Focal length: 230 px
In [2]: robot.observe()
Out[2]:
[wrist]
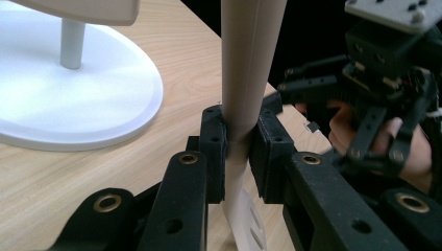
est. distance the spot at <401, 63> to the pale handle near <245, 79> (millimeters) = 141
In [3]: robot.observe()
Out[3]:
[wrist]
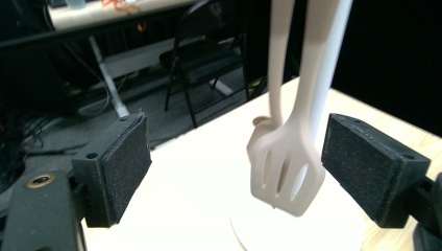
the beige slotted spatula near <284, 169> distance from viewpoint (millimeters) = 219
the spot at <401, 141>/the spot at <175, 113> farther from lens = spot at <175, 113>
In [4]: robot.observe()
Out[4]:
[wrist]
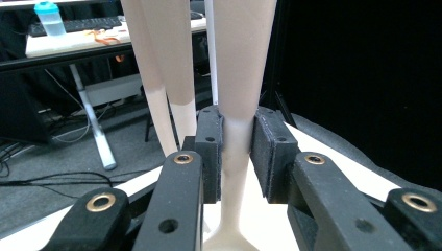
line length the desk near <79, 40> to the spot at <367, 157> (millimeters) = 1605
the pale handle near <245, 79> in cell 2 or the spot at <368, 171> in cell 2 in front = pale handle near <245, 79> in cell 2
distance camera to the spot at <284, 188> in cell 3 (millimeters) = 228
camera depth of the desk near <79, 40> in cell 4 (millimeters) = 1031
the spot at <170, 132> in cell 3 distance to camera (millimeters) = 1523
